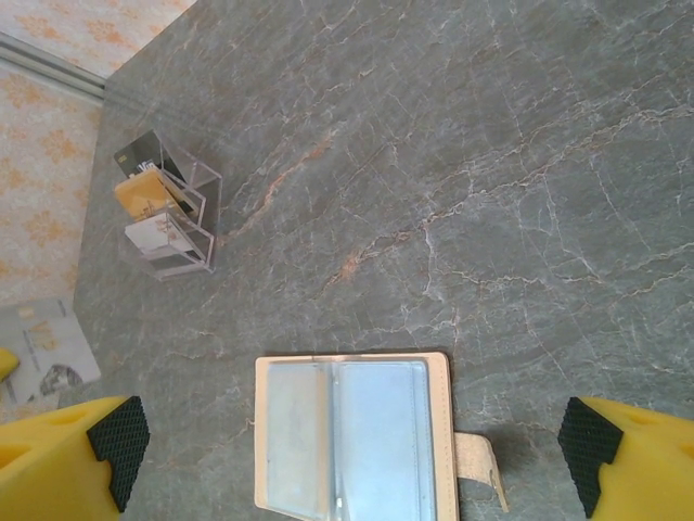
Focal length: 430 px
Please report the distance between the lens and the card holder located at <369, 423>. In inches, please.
About 9.8 inches
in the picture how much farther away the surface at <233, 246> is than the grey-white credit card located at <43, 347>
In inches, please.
About 3.2 inches
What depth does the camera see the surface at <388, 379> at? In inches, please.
About 9.6 inches
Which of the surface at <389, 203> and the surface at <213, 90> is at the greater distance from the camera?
The surface at <213, 90>
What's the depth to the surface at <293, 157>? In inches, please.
About 13.5 inches
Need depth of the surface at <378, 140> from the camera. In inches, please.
About 11.3 inches
